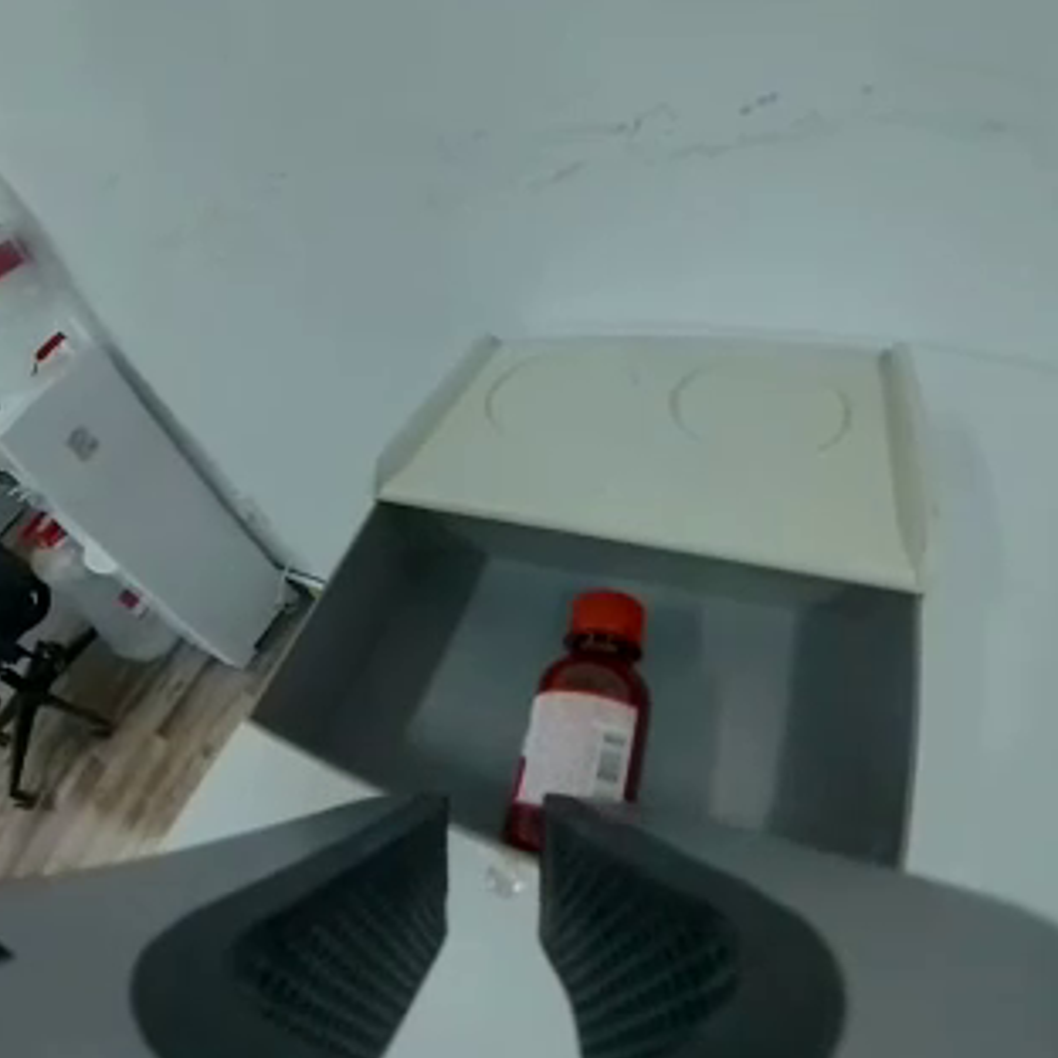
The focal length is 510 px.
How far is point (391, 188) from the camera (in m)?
0.397
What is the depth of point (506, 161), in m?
0.337
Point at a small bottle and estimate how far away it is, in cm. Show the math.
Location: (595, 700)
Edge pixels: (534, 711), (646, 738)
Span in pixels = √((646 - 534)² + (738 - 711)²) = 115 px
Physical span ≈ 4.4 cm
Distance = focal length × physical span / span in pixels = 510 × 4.4 / 115 = 19.5 cm
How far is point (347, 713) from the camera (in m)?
0.257
